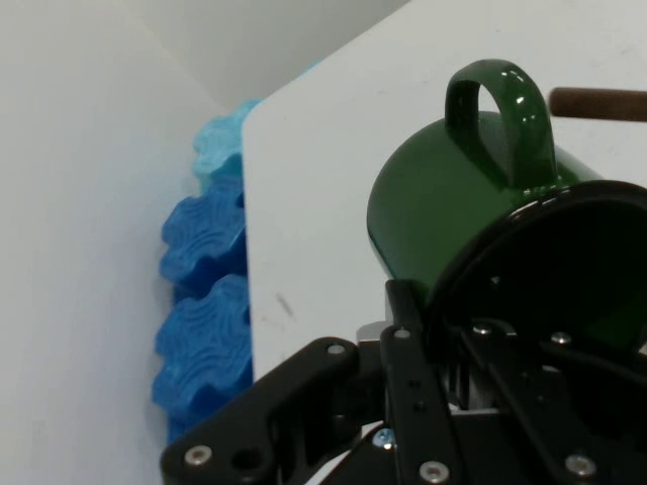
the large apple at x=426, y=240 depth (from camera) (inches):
Large apple not visible
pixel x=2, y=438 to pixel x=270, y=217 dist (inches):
10.3
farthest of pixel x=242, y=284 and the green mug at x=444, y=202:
pixel x=242, y=284
